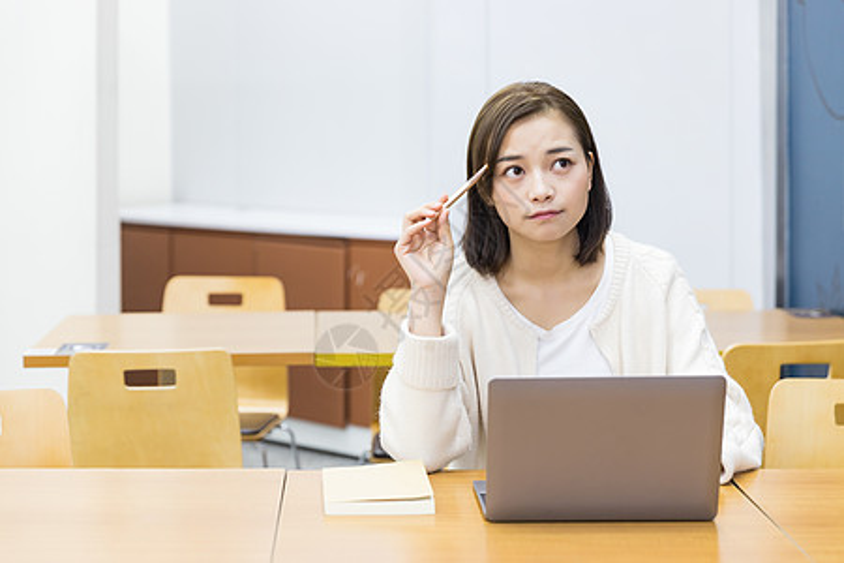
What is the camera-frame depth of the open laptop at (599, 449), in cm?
271.8
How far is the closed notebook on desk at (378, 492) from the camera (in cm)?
288.9
